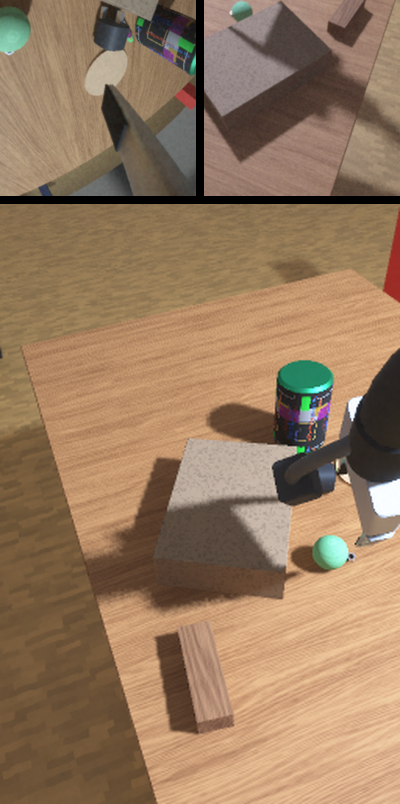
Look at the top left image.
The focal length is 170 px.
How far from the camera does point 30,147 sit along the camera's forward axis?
11.00 inches

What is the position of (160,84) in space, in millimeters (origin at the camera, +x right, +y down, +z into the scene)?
(174, -33, 456)

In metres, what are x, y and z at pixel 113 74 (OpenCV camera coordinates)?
(0.026, -0.038, 0.280)

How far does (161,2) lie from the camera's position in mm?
254

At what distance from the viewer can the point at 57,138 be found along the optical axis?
1.017ft

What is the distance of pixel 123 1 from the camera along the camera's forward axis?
13.8cm

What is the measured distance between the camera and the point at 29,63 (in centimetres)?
17.6

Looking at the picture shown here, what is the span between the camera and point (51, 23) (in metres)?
0.16

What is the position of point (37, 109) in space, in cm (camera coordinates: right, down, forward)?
(-8.4, 1.8, 23.0)

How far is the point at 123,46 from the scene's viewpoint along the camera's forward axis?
0.656ft

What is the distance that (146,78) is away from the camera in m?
0.38

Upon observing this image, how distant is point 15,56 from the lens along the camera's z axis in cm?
16.0
